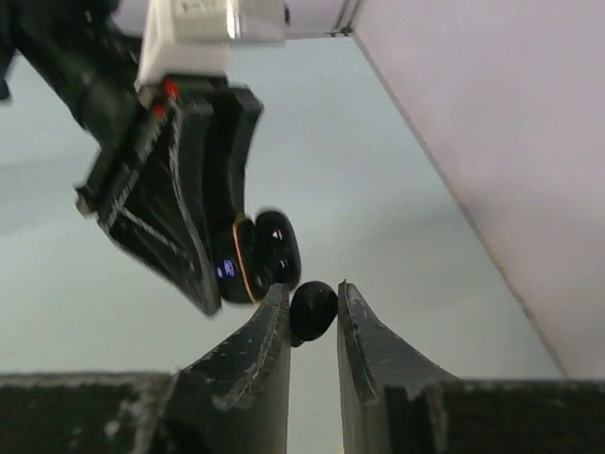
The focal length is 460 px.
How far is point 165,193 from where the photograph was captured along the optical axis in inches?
9.96

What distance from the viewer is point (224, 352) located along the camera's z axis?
0.090m

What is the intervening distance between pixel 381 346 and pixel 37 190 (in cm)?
57.8

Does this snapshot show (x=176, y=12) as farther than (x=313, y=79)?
No

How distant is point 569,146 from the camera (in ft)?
1.917

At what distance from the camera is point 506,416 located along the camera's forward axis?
0.032 m

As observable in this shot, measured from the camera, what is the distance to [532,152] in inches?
24.76

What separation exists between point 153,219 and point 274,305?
0.541ft

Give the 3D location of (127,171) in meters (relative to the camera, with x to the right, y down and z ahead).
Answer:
(-0.093, -0.030, 0.249)

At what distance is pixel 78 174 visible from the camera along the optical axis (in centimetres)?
58.5

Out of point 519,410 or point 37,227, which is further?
point 37,227

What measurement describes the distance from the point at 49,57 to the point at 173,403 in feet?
0.945

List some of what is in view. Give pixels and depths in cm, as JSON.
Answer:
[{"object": "case", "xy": [261, 258], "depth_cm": 26.7}]

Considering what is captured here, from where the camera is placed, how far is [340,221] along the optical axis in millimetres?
661

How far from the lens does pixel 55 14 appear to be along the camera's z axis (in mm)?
247

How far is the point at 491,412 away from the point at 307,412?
1.703 ft

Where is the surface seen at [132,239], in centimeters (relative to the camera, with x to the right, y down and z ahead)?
(-9.8, 0.8, 27.0)

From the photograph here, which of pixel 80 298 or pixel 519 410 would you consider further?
pixel 80 298
